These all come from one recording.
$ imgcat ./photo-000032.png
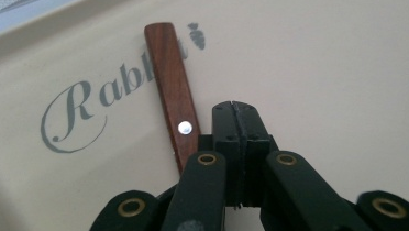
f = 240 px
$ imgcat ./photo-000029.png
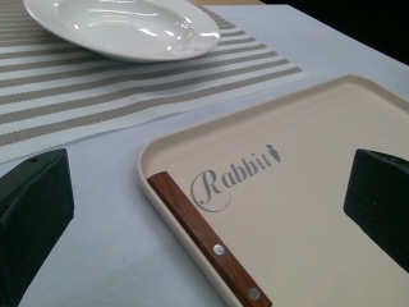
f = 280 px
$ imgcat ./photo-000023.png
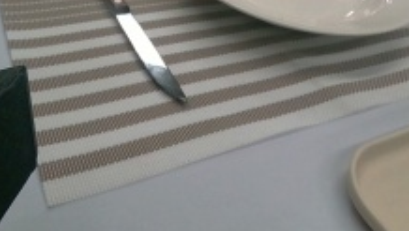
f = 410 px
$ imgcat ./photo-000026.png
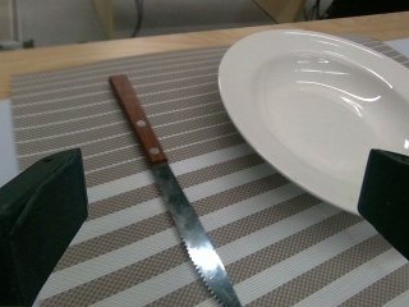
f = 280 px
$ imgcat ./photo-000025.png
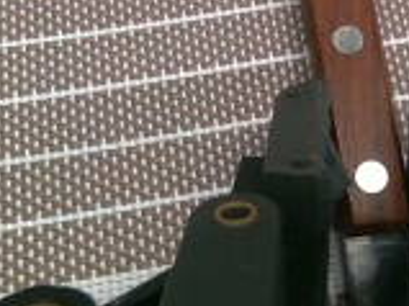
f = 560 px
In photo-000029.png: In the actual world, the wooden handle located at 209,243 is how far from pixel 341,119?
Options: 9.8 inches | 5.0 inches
9.8 inches
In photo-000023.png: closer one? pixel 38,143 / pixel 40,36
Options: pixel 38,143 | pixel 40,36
pixel 38,143
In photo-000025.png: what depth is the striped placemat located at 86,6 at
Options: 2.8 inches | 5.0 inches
5.0 inches
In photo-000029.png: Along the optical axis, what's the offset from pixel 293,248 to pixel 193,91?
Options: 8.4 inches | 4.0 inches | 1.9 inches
4.0 inches
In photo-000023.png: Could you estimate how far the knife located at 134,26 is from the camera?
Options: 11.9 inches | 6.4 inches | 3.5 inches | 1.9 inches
11.9 inches
